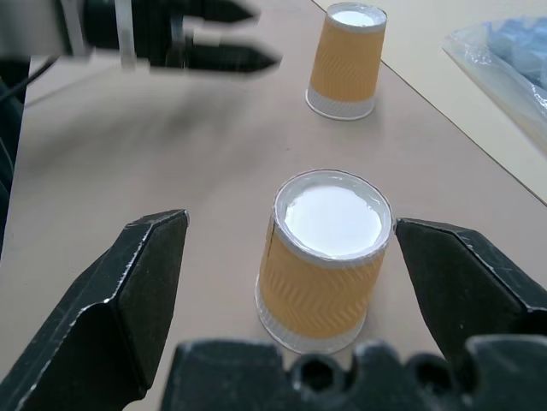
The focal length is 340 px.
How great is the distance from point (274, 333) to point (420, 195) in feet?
0.541

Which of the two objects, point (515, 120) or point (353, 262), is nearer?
point (353, 262)

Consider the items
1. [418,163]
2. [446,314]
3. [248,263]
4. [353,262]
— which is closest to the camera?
[446,314]

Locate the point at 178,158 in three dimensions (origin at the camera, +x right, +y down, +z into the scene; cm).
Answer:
(-7.7, -3.9, 28.5)

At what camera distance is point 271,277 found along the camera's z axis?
0.576ft

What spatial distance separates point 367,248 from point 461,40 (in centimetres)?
42.6

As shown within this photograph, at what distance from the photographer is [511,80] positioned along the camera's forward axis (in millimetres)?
360

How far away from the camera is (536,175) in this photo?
11.44 inches

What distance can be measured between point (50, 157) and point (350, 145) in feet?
0.852

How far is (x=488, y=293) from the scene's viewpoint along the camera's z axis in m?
0.065

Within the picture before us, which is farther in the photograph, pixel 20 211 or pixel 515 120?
pixel 515 120

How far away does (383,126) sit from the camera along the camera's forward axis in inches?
13.06

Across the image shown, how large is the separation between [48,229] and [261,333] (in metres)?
0.165

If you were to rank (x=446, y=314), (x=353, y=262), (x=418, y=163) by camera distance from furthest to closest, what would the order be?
(x=418, y=163) > (x=353, y=262) > (x=446, y=314)

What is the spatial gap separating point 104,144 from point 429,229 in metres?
0.283

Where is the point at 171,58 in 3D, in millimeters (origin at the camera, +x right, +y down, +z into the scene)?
(-74, -111, 254)

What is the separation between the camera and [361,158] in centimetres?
29.8

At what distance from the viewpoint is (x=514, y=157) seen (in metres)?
0.306

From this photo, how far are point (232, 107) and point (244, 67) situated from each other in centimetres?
5.9

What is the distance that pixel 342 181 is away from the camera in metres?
0.172

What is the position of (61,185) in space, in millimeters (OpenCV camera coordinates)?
(-162, -15, 261)

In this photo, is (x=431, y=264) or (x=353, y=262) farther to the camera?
(x=353, y=262)

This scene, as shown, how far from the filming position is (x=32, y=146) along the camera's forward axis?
28.7cm
